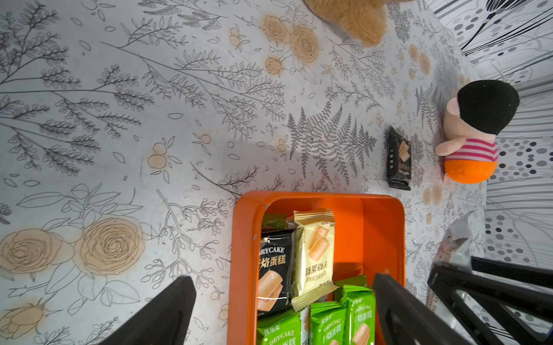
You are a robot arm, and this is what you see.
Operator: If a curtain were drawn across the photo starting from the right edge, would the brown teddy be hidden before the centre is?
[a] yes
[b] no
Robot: a
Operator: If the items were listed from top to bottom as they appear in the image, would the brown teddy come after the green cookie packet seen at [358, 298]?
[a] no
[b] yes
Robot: a
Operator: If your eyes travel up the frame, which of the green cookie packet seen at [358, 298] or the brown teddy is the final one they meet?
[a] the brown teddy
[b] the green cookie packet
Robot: a
